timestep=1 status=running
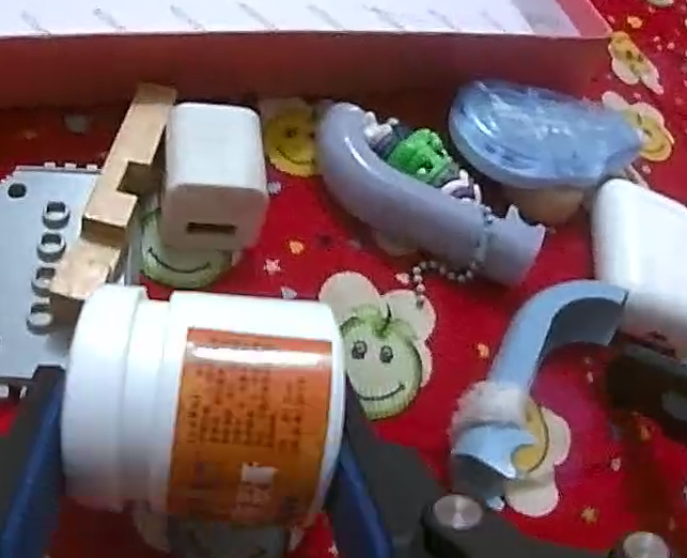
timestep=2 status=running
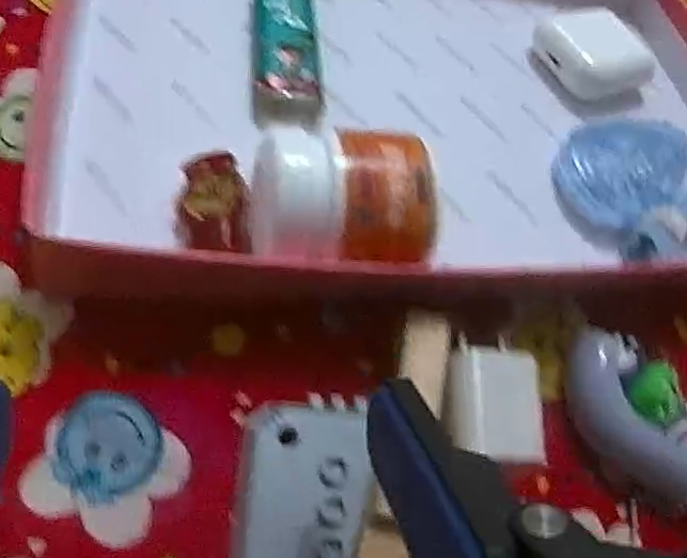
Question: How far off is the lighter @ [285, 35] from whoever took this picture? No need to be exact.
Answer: ~219 mm.

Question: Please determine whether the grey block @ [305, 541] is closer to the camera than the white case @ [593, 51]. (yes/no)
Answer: Yes.

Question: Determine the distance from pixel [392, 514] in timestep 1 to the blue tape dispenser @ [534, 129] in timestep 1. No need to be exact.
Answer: ~151 mm.

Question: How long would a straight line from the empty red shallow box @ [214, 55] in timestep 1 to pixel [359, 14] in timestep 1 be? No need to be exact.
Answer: ~89 mm.

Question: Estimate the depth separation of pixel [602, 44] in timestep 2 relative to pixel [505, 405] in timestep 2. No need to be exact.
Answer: ~95 mm.

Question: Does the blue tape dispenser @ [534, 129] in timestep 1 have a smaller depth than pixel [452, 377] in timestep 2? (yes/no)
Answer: No.

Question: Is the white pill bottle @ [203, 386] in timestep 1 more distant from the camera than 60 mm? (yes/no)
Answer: Yes.

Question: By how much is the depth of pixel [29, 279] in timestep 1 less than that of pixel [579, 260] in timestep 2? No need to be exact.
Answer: 73 mm.

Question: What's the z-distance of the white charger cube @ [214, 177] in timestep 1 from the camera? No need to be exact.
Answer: ~151 mm.

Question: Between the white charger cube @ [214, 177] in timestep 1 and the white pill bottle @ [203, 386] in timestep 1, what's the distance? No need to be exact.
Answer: ~70 mm.

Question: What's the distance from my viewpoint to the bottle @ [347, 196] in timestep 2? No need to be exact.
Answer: ~155 mm.

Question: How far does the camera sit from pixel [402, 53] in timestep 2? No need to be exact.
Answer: ~245 mm.

